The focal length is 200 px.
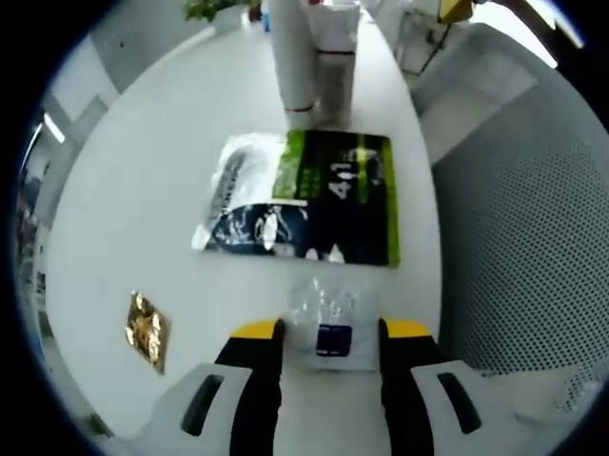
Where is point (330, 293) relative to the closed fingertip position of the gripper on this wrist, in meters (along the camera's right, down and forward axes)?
(0.007, -0.012, 0.005)

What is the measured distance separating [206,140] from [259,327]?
0.653ft

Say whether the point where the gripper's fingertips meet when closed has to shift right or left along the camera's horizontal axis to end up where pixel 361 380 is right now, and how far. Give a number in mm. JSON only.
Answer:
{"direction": "right", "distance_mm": 28}

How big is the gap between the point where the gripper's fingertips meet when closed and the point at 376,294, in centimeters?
3.9

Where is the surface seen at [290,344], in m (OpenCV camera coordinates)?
(-0.022, 0.073, 0.119)

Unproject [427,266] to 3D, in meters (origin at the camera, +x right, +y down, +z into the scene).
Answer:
(0.076, 0.024, 0.133)

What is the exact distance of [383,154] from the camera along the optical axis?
16.2cm

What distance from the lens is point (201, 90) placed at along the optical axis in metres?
0.22

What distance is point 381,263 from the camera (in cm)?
13.4

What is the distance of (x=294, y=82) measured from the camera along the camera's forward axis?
0.379 ft

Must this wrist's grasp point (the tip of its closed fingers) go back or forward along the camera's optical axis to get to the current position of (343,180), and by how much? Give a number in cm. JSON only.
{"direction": "forward", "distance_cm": 2.8}

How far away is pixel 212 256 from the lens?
0.452 ft

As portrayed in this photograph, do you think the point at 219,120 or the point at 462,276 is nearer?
the point at 462,276

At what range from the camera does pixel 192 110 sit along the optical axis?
203 mm

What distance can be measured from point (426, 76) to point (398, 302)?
269 mm

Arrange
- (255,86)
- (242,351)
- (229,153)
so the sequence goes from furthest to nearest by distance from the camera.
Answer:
1. (255,86)
2. (229,153)
3. (242,351)

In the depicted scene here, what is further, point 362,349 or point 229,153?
point 229,153

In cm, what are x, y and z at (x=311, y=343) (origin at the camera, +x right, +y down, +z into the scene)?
(-0.8, 7.1, 11.8)

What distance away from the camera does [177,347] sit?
0.373 ft

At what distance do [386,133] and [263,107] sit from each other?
5.49 inches

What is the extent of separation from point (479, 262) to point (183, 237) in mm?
240

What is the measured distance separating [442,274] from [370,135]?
0.14m

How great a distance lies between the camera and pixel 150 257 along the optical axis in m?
0.14

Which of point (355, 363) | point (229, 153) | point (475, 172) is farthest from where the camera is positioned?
point (229, 153)

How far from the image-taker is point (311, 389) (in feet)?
0.35

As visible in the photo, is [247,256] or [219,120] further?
[219,120]

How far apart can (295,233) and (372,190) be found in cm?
6.7
